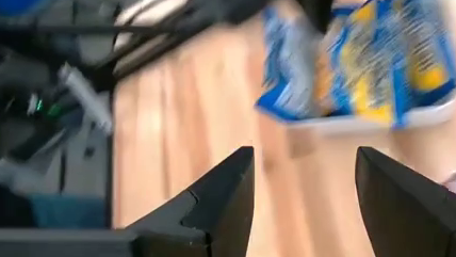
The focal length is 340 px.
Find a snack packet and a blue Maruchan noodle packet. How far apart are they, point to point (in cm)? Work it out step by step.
Snack packet: at (370, 94), depth: about 32.9 cm
Blue Maruchan noodle packet: at (432, 57), depth: about 31.2 cm
Gap across the image: about 6.2 cm
Depth gap = 32.9 - 31.2 = 1.7 cm
Total distance = sqrt(gap across the image^2 + depth gap^2) = sqrt(6.2^2 + 1.7^2) = 6.4 cm
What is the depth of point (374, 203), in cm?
9.0
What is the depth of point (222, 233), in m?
0.067
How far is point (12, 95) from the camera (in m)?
0.751
